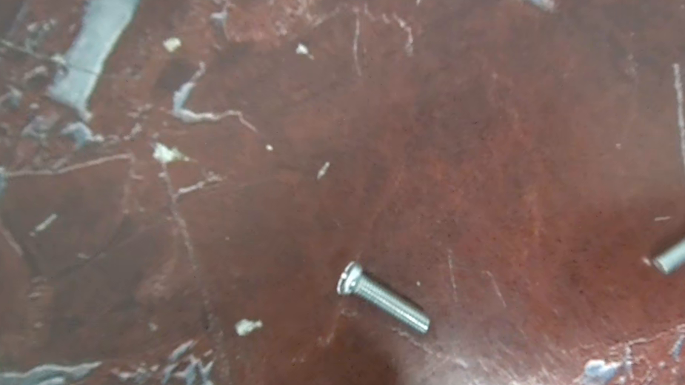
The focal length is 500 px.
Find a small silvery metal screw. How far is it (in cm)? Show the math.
Location: (358, 283)
Endpoints: (341, 274), (428, 317)
Size in pixels = sqrt((428 - 341)^2 + (317 - 274)^2) = 97 px
Real size: about 2.2 cm
Depth = focal length * real size / size in pixels = 500 * 2.2 / 97 = 11.3 cm
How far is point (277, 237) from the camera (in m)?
0.11
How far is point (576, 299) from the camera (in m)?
0.12
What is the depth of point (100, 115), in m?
0.11
